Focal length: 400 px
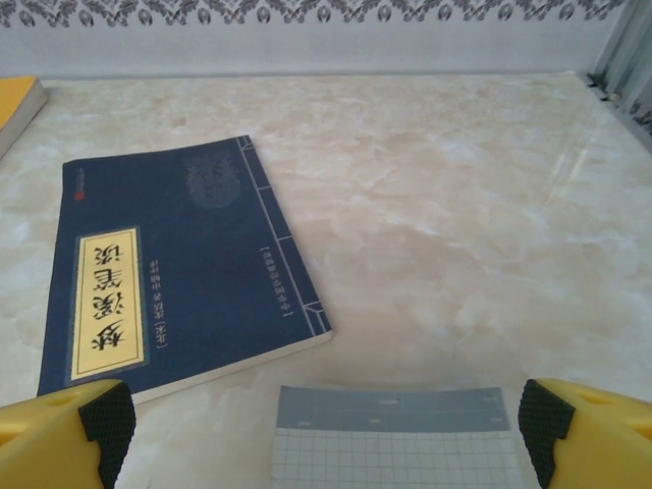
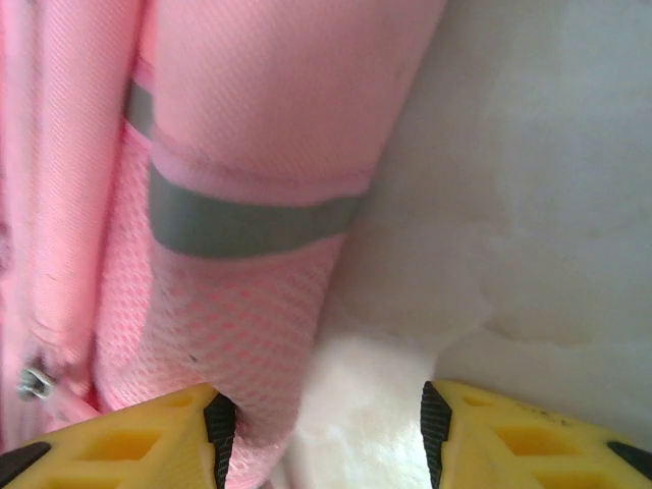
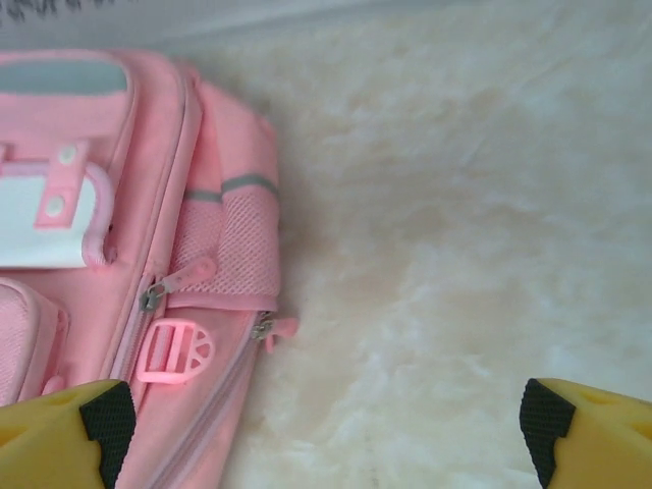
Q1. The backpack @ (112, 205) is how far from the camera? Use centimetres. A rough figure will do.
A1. Around 23 centimetres

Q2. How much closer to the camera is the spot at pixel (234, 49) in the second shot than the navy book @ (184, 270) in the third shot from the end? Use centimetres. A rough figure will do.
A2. 16 centimetres

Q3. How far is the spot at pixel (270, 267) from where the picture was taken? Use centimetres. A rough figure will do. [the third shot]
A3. Around 25 centimetres

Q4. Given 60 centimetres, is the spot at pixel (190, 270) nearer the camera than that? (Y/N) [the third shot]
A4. Y

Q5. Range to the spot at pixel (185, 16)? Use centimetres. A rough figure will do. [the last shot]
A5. Around 40 centimetres

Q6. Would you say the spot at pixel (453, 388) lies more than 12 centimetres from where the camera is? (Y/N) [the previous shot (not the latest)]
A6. N

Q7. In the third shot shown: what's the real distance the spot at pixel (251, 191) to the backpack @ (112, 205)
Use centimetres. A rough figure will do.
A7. Around 8 centimetres

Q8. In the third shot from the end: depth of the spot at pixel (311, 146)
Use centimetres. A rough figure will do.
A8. Around 31 centimetres

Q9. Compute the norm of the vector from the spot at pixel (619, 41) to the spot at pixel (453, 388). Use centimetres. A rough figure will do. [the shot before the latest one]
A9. Around 7 centimetres

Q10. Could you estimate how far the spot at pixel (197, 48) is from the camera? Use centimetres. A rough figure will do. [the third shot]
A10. Around 40 centimetres

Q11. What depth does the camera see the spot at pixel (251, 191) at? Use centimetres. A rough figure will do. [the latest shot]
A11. Around 26 centimetres

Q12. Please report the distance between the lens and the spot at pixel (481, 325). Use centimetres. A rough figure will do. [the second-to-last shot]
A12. Around 9 centimetres

